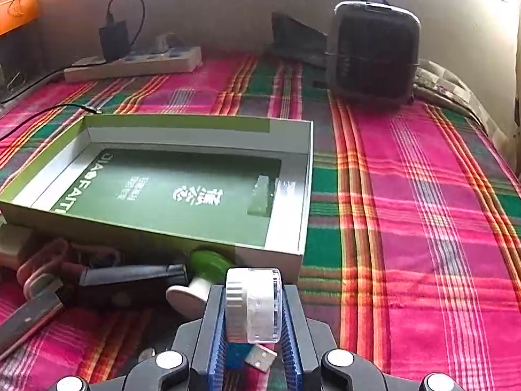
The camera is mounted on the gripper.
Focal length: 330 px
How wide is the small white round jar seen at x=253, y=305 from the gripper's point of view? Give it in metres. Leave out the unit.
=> 0.018
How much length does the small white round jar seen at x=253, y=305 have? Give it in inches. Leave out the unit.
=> 1.0
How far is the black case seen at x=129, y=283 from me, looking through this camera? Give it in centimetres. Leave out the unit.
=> 17.3
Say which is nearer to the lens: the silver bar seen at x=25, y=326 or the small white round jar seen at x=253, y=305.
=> small white round jar
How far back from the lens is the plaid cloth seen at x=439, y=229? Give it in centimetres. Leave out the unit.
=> 23.0
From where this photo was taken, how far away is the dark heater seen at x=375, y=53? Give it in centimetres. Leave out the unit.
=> 34.6
